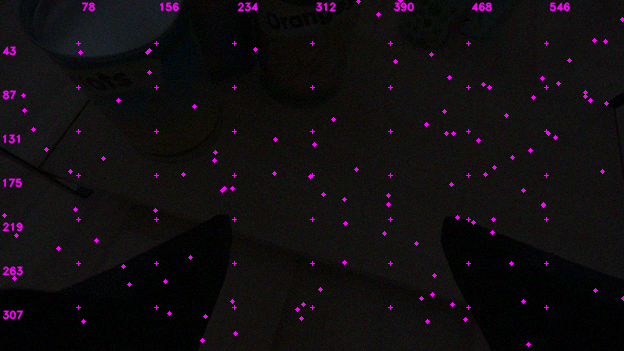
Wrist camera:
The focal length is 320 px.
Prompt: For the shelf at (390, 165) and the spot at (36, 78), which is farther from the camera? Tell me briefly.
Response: The spot at (36, 78) is further away.

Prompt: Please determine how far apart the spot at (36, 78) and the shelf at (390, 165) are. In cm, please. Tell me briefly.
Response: ~31.5 cm

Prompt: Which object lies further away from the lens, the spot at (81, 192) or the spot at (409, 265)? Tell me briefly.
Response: The spot at (81, 192) is more distant.

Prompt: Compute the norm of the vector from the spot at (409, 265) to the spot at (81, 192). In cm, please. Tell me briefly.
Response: Roughly 24.9 cm.

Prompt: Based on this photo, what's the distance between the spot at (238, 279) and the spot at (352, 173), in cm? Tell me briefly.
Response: My estimate is 11.4 cm.

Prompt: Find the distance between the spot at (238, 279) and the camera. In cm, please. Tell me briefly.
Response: It's roughly 23.0 cm from the lens.

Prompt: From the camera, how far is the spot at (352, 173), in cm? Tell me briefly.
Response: Roughly 22.9 cm.

